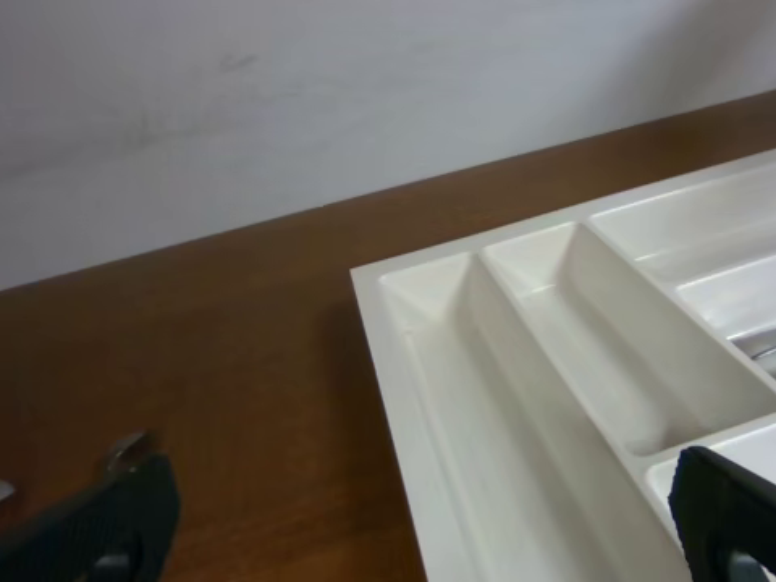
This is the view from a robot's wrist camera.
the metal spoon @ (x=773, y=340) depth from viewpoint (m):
0.317
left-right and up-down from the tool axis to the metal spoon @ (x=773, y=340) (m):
right 0.211, down 0.094
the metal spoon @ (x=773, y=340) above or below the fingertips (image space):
above
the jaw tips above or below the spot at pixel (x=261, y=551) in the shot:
above
